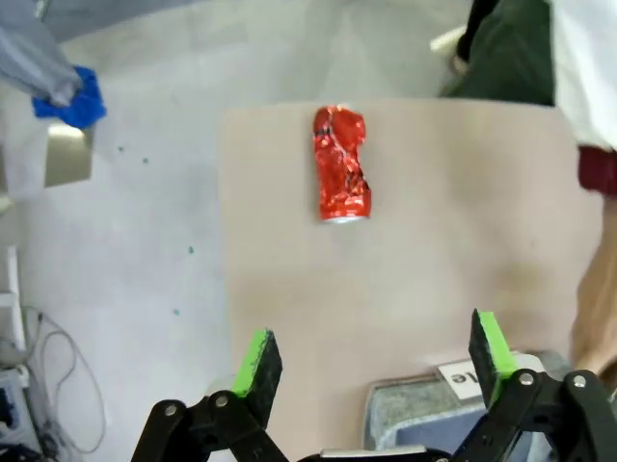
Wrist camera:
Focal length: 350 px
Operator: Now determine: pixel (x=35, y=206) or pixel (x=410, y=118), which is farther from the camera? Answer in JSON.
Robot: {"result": "pixel (x=35, y=206)"}
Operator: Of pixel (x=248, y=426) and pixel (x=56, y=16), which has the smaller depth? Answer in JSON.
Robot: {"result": "pixel (x=248, y=426)"}
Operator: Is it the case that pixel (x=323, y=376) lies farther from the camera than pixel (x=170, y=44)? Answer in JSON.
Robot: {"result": false}
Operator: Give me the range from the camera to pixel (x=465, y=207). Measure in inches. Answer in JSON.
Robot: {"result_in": 15.3}
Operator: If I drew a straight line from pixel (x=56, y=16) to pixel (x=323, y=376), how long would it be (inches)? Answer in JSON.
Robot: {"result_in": 84.2}
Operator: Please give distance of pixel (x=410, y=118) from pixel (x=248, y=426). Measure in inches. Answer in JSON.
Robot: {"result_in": 15.5}
